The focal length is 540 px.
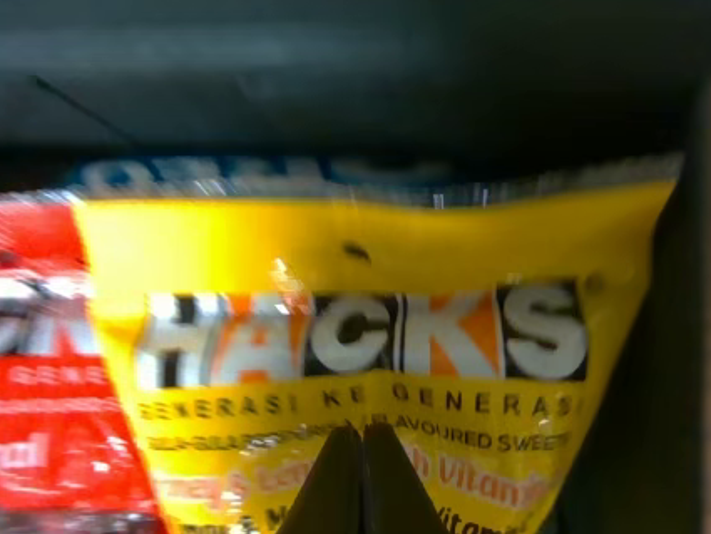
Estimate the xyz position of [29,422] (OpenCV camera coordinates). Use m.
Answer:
(-0.070, 0.033, 0.115)

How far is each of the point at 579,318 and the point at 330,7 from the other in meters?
0.07

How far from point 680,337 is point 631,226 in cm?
2.0

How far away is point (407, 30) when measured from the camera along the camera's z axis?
3.51 inches

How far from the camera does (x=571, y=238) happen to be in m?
0.10

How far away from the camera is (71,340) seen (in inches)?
4.65

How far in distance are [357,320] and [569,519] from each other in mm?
83

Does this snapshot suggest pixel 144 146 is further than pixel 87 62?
Yes

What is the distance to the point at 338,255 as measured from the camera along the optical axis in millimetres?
103

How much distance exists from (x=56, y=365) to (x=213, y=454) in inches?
1.68

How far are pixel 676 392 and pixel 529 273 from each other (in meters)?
0.03

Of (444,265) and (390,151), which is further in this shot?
(390,151)

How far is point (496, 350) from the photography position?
96 mm

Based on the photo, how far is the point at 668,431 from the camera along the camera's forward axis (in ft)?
0.31

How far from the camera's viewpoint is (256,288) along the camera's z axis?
10.9cm

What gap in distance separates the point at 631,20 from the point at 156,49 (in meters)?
0.08

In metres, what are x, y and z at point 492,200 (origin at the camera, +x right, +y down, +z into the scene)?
(0.024, -0.012, 0.096)

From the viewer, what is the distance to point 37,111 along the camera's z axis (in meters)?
0.12

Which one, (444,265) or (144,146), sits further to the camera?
(144,146)

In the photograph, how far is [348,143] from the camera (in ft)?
0.40

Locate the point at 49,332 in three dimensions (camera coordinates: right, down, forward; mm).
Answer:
(-68, 14, 119)
